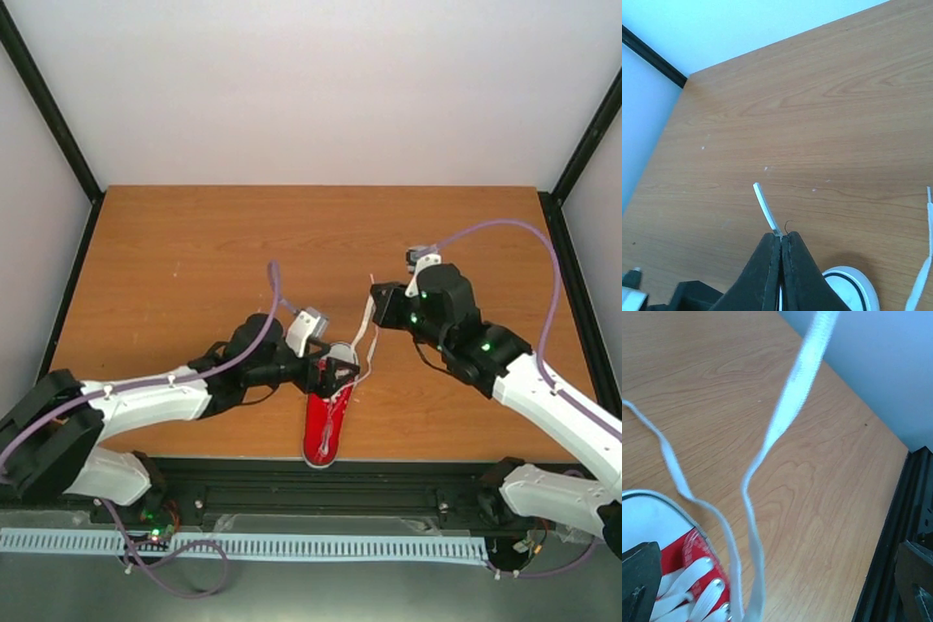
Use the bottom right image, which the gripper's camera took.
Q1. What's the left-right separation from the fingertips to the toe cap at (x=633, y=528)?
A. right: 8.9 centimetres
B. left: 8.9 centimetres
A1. B. left: 8.9 centimetres

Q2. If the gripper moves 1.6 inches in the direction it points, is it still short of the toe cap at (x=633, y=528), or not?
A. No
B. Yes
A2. B. Yes

